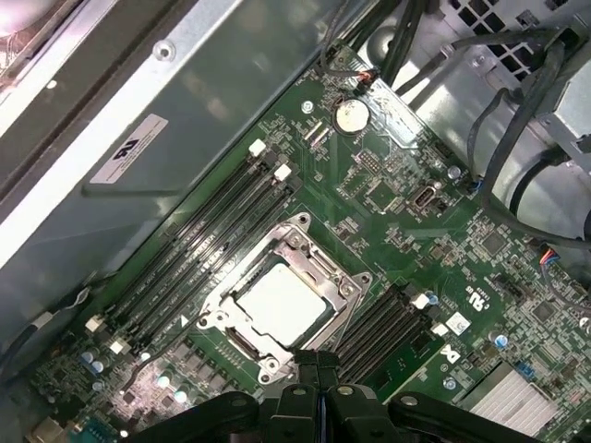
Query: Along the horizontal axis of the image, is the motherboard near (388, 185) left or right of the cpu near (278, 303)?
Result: right
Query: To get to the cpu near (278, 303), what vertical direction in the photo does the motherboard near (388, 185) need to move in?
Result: down
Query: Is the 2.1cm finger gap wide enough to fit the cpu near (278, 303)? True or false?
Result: False.
